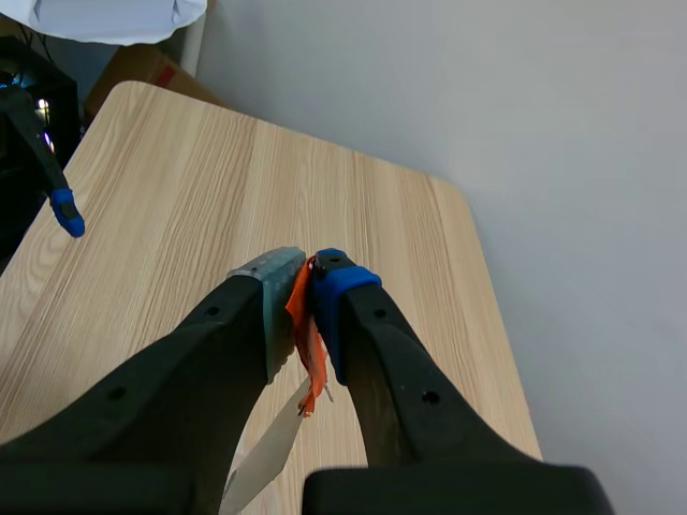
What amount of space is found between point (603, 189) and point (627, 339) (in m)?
0.299

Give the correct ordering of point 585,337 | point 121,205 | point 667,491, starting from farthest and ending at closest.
point 667,491
point 585,337
point 121,205

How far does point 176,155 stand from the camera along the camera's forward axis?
55.6 centimetres

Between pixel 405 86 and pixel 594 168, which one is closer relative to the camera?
pixel 594 168

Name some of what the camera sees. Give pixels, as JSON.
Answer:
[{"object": "orange tag", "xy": [308, 343]}, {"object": "strip", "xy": [269, 456]}]

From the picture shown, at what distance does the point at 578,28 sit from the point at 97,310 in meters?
0.692

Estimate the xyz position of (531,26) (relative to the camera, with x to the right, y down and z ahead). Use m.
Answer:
(0.263, -0.332, 0.602)

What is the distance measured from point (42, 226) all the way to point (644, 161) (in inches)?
30.78

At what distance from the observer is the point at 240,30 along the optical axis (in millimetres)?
856

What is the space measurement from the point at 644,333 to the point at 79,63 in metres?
1.304

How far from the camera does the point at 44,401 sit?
33.9 centimetres

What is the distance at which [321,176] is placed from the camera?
2.123 feet

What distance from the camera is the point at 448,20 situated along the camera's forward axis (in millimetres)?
652

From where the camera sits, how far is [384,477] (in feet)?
0.141

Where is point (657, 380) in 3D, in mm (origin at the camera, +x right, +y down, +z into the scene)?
(573, 234, 773)

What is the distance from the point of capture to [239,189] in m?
0.565

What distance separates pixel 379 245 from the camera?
61.0cm
